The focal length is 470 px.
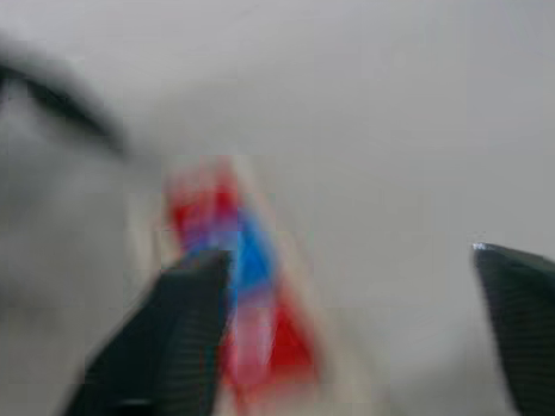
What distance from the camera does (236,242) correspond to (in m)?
0.19

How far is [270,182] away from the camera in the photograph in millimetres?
210

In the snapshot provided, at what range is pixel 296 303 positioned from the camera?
16.7 cm

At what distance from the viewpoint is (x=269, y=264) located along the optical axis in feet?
0.59

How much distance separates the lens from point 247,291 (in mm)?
173

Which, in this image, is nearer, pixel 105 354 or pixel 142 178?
pixel 105 354

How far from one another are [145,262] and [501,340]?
0.15m

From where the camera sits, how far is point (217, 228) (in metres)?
0.20

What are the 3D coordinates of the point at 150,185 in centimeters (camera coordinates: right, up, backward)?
(-5.8, 1.0, -22.3)

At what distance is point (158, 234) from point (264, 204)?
0.152ft

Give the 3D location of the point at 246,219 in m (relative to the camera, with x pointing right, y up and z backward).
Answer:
(-0.013, -0.005, -0.197)

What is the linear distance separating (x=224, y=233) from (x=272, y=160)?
1.80 inches

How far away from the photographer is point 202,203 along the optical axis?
0.679ft

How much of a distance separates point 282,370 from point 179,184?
0.10 meters

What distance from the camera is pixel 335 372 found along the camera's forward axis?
0.15m

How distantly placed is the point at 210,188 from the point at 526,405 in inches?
6.28

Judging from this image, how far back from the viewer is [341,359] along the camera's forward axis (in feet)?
0.49

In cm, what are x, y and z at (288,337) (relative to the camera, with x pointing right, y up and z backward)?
(0.4, -4.4, -15.9)

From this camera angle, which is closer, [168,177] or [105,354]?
[105,354]

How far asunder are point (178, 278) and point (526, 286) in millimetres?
60
